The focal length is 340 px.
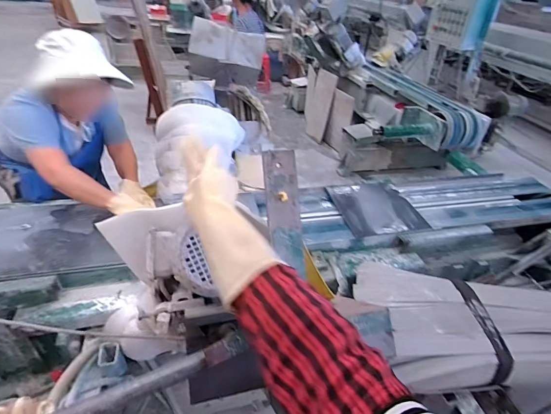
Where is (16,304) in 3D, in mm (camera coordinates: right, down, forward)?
(-645, 244, 863)

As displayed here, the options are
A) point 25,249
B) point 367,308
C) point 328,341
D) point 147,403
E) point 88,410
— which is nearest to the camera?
point 328,341

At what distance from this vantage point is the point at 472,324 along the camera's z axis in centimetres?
85.7

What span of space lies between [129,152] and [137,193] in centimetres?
21.1

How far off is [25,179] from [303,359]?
1171 mm

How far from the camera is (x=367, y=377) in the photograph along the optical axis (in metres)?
0.28

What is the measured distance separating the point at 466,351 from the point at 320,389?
26.86 inches

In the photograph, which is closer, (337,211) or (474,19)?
(337,211)

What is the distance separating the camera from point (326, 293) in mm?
690

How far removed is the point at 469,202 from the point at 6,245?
1622 millimetres

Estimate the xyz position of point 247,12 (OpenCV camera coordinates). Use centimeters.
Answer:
(-20.2, -142.2, 248.7)

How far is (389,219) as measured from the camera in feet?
3.96

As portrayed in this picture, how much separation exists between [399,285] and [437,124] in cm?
200.1

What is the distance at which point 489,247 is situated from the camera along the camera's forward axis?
1.29 m

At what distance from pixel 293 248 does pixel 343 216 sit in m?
0.65

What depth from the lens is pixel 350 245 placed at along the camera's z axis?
1.09m

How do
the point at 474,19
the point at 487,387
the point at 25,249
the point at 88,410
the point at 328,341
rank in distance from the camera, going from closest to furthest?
the point at 328,341 → the point at 88,410 → the point at 487,387 → the point at 25,249 → the point at 474,19

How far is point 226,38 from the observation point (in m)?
1.15

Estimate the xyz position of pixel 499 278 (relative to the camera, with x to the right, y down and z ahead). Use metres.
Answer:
(0.894, 0.287, 1.333)

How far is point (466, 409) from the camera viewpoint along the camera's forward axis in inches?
31.57

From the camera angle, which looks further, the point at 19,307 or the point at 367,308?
the point at 19,307

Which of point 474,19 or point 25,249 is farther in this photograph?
point 474,19

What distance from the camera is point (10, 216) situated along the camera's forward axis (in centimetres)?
103.3
